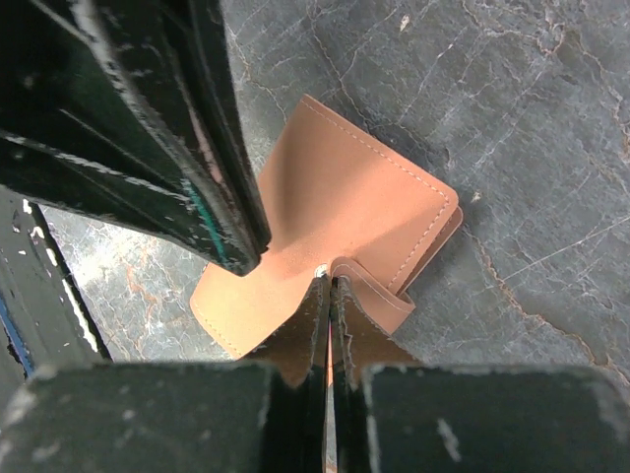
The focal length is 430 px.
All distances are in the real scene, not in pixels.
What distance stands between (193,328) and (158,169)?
0.124 m

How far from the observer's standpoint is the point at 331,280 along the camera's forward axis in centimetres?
14.5

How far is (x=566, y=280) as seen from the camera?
152 mm

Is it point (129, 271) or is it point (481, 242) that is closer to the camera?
point (481, 242)

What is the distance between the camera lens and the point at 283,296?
0.549ft

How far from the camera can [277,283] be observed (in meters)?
0.168

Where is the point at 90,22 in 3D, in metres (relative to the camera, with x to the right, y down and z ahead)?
(-0.039, -0.037, 0.076)

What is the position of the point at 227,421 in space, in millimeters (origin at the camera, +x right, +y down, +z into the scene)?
(-6, 14, 32)

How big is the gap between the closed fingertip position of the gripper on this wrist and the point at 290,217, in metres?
0.032

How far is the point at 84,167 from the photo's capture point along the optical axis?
0.411 ft

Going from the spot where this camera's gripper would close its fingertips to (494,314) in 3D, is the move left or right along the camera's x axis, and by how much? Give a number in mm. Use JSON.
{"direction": "right", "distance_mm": 65}

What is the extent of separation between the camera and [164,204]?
0.130 meters

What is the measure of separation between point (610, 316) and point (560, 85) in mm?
85

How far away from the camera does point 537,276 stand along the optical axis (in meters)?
0.156

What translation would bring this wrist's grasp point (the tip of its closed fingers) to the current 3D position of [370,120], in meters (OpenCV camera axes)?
(0.017, -0.064, 0.023)

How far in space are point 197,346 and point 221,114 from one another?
0.143m

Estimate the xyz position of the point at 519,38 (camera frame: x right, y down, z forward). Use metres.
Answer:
(0.073, -0.071, 0.148)

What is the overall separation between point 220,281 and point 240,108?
7.8 cm

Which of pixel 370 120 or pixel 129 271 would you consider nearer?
pixel 370 120

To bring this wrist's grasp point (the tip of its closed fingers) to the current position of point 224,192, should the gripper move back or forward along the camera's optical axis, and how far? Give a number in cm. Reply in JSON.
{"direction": "back", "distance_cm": 2.7}

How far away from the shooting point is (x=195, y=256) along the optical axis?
21.6 centimetres

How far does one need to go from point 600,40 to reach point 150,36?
0.142 m

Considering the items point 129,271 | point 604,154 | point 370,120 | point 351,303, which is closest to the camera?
point 351,303

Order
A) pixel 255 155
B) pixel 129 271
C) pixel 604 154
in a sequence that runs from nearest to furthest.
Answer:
pixel 604 154 → pixel 255 155 → pixel 129 271

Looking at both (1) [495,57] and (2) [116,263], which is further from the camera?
(2) [116,263]

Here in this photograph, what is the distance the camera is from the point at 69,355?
0.859 ft

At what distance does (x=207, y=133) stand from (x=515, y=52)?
4.45 inches
